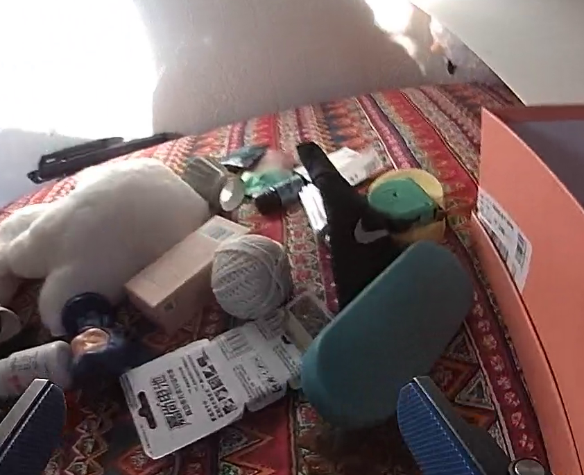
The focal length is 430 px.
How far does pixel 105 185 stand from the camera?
386mm

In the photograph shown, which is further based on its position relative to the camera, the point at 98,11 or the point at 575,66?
the point at 98,11

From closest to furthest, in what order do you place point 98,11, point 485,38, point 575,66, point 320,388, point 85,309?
point 320,388 → point 85,309 → point 575,66 → point 485,38 → point 98,11

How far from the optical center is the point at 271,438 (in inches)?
10.00

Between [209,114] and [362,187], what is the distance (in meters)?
0.424

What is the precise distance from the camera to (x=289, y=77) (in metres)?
0.745

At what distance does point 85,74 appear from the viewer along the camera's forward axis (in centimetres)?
69.6

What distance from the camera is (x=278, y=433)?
0.840ft

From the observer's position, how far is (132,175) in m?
0.403

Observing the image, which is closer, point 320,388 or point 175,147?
point 320,388

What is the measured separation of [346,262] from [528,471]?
24.8 cm

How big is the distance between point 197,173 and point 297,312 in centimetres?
22.2

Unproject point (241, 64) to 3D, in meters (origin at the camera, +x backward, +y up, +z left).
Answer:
(-0.724, 0.312, 0.083)

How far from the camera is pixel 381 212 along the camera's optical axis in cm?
36.1

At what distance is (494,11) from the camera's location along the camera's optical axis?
56.3 centimetres

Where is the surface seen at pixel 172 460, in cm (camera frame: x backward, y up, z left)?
(-24.8, -14.8, 7.6)

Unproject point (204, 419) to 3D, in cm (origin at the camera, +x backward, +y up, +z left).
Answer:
(-26.0, -12.0, 5.6)

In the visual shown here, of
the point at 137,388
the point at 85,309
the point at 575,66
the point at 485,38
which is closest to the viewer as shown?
the point at 137,388

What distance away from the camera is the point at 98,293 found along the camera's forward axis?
35.7cm

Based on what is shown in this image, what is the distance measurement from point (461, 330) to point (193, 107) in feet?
2.109

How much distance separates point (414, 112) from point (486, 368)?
43.1 centimetres

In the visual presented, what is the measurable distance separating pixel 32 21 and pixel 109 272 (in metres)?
0.596

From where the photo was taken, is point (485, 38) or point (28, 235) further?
point (485, 38)
